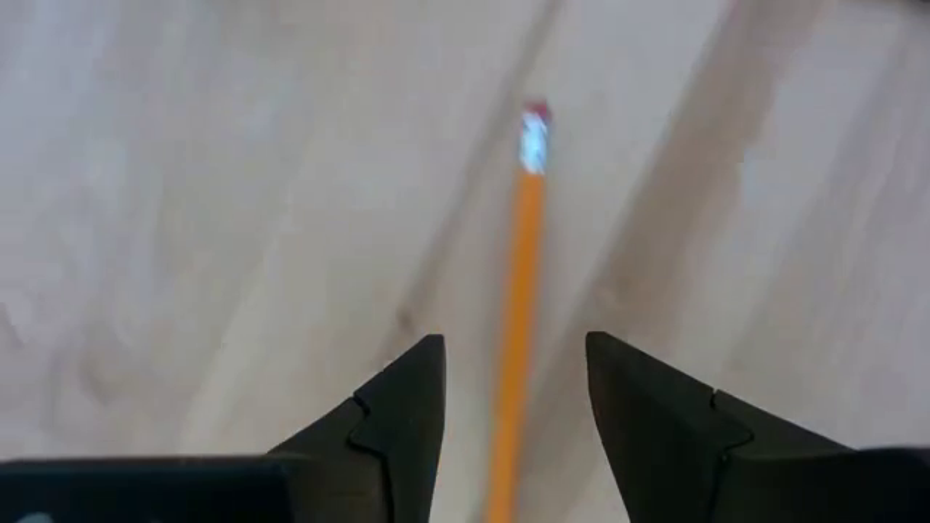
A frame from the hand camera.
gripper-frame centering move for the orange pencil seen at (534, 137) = 0.4 inches right and 1.7 inches up
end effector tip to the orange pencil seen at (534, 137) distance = 2.6 inches
